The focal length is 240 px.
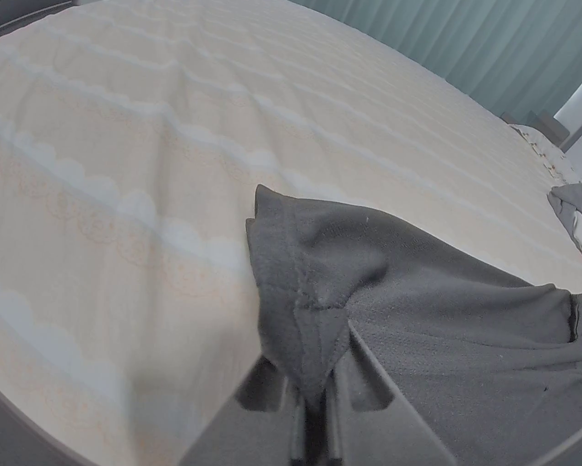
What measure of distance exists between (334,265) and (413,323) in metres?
0.063

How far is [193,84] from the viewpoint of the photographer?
0.187 meters

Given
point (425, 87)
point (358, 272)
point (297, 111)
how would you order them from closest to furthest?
1. point (358, 272)
2. point (297, 111)
3. point (425, 87)

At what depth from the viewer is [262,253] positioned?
11.9 cm

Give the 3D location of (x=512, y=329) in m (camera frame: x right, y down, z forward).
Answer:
(0.187, 0.092, 0.150)

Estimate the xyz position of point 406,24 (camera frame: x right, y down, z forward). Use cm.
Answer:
(65.1, -118.2, 94.6)

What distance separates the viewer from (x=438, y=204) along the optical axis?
21.2 cm

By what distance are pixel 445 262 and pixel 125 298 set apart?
201mm

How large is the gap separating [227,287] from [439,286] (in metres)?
0.135

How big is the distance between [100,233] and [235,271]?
0.233ft

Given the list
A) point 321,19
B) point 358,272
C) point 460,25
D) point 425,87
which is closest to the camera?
point 358,272

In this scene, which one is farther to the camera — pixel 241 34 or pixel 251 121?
pixel 241 34

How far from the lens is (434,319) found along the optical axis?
5.38 inches

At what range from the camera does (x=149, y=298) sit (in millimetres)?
99

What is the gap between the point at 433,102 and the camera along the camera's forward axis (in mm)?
461

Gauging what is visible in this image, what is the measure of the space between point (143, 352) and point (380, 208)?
17.5 cm

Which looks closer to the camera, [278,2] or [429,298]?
[429,298]

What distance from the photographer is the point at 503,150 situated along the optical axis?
49.1 centimetres

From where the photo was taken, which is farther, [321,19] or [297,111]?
[321,19]

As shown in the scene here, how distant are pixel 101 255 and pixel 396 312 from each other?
6.22 inches

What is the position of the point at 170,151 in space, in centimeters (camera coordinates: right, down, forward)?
(-8.0, -5.1, 14.2)

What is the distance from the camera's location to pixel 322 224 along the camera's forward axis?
0.135 m

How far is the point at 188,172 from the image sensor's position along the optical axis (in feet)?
0.459
